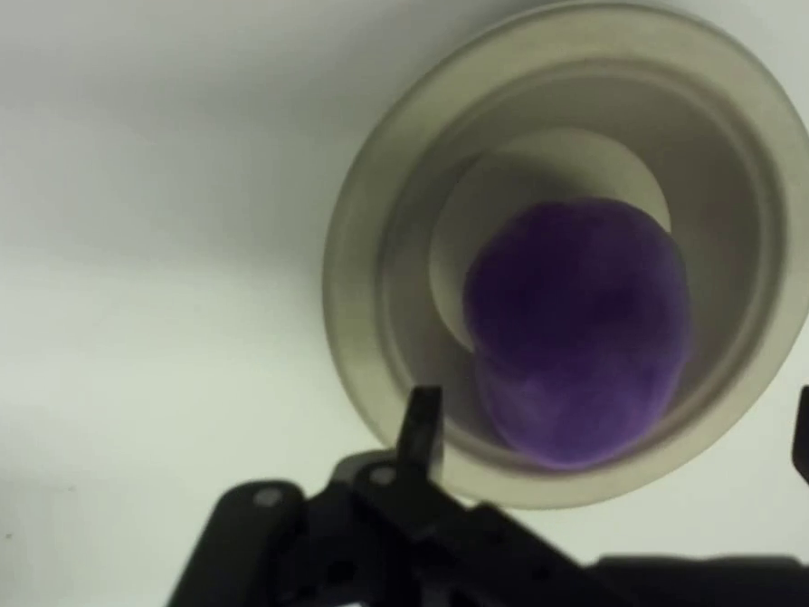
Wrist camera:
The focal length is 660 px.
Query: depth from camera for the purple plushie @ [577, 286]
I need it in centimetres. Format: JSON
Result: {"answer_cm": 17.3}
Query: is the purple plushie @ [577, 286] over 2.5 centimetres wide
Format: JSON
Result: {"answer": true}
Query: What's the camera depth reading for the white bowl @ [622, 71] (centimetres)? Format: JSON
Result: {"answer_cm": 18.6}
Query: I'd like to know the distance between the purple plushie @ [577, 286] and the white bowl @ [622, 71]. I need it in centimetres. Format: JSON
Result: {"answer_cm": 6.4}
